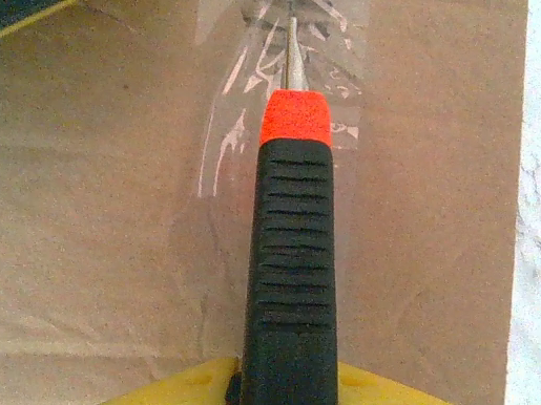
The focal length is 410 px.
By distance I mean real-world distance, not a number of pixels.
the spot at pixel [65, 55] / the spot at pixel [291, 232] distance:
7.3 centimetres.
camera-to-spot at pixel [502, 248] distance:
10.9 centimetres.
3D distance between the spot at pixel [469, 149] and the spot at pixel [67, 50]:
10.5 centimetres.
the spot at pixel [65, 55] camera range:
10.0 centimetres.
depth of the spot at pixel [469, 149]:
11.1 centimetres.
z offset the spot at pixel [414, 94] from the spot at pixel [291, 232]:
4.2 centimetres.
